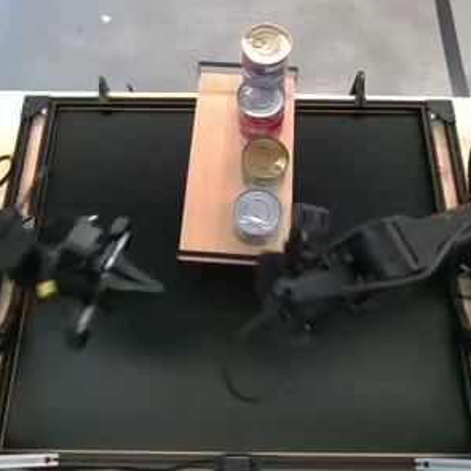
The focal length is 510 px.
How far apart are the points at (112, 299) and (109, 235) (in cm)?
8.6
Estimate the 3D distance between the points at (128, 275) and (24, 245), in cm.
13.3
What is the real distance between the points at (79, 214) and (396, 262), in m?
0.380
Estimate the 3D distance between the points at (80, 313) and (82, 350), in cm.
5.0
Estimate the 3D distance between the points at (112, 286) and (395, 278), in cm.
33.0
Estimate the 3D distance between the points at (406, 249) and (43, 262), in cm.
43.1
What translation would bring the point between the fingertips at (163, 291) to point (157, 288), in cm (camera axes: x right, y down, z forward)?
-0.7, -0.5, -0.5
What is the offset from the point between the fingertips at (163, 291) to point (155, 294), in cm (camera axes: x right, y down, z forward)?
-1.0, 0.3, -0.3
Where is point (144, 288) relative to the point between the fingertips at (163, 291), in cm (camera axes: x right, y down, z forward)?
-2.3, -0.6, -0.9
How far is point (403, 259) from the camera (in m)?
0.508
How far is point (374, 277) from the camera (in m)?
0.519
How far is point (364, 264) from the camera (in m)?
0.528
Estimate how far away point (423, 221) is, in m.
0.556
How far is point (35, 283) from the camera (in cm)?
64.3
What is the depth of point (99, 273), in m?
0.647
